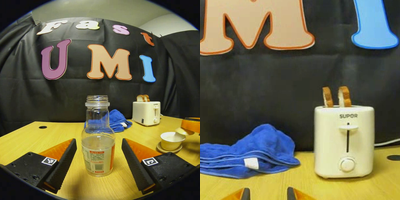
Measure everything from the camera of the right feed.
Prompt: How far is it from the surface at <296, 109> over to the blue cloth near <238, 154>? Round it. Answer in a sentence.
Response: The blue cloth near <238, 154> lies at a distance from the surface at <296, 109> of about 10 in.

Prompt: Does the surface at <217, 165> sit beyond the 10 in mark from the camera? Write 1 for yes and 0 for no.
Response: 1

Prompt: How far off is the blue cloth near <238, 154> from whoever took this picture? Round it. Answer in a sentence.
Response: The camera depth at the blue cloth near <238, 154> is 21 in.

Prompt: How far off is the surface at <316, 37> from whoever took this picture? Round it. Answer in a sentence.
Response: Looking through the camera, the surface at <316, 37> is about 26 in away.

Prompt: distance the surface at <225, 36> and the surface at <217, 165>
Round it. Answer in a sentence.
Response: The real-world distance between the surface at <225, 36> and the surface at <217, 165> is approximately 18 in.

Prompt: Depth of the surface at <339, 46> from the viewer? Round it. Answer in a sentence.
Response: Relative to the camera, the surface at <339, 46> sits at a depth of 26 in.

